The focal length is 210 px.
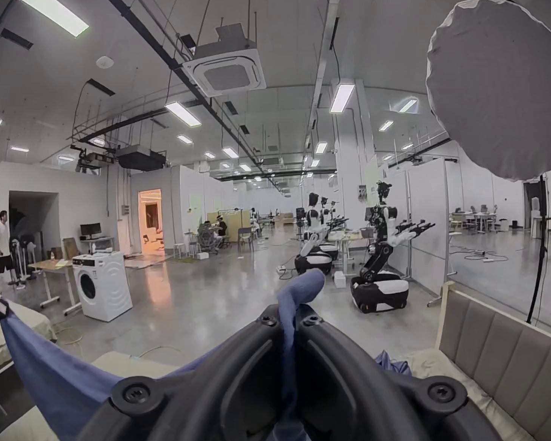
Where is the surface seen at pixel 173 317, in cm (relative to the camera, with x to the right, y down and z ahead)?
(-134.7, 127.2, 243.1)

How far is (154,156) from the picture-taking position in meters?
6.23

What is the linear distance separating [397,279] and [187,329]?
8.656 feet

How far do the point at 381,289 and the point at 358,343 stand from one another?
736 mm

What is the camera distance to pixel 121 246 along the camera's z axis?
21.005 feet

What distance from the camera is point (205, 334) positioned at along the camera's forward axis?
6.758 feet

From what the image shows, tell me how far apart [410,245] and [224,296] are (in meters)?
3.11

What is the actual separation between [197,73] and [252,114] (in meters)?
5.13

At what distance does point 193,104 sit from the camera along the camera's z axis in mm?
3960

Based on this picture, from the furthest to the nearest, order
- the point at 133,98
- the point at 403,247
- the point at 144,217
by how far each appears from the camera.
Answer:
the point at 144,217 > the point at 133,98 > the point at 403,247

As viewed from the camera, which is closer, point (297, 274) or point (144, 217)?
point (297, 274)

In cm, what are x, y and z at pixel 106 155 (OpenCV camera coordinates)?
(-596.8, -224.5, 580.8)

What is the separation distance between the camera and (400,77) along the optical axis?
4870mm

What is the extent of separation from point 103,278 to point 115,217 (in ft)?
18.31

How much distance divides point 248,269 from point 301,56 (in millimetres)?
5520

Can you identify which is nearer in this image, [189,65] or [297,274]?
[189,65]

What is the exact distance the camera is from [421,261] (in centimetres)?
262.2

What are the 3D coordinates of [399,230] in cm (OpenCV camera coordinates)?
(152.3, 12.7, 233.5)

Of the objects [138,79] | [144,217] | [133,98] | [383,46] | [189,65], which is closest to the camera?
[189,65]

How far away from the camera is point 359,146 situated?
18.899 feet

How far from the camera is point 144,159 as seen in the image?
19.813 ft

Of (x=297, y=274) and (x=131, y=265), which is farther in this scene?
(x=131, y=265)

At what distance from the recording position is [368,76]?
514.8 centimetres
